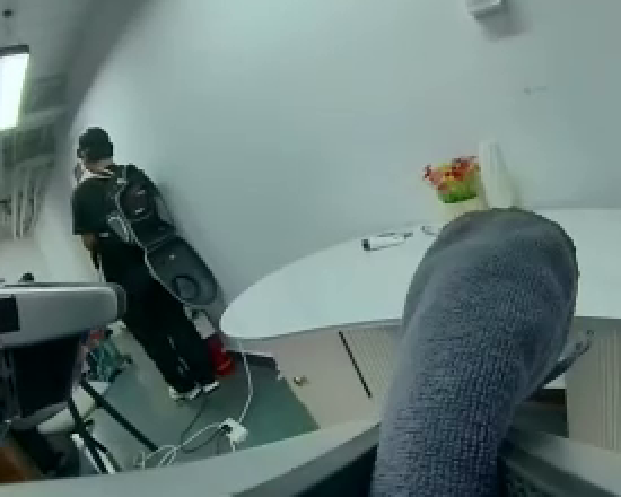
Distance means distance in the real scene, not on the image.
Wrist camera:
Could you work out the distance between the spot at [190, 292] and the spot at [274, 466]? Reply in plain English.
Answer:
The segment joining the spot at [190, 292] and the spot at [274, 466] has a length of 2.179 metres.
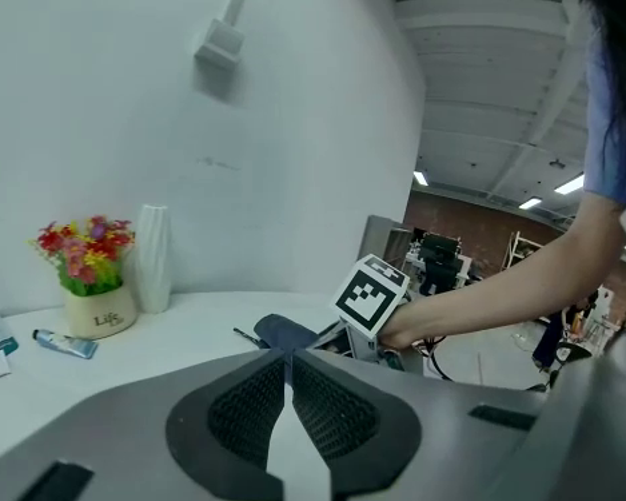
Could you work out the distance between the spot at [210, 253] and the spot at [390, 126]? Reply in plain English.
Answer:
The segment joining the spot at [210, 253] and the spot at [390, 126] has a length of 1.254 metres.
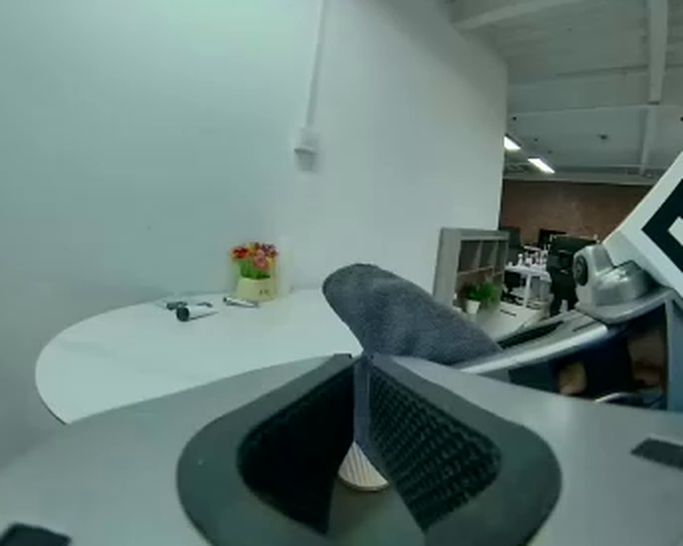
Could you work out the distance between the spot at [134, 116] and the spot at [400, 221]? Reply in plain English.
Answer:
The segment joining the spot at [134, 116] and the spot at [400, 221] has a length of 1.246 metres.
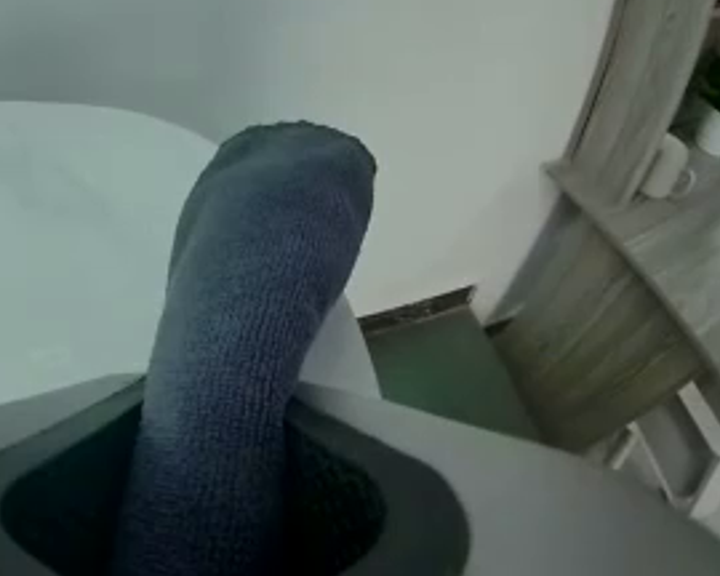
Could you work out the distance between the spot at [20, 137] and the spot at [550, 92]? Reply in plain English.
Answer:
The segment joining the spot at [20, 137] and the spot at [550, 92] has a length of 0.696 metres.
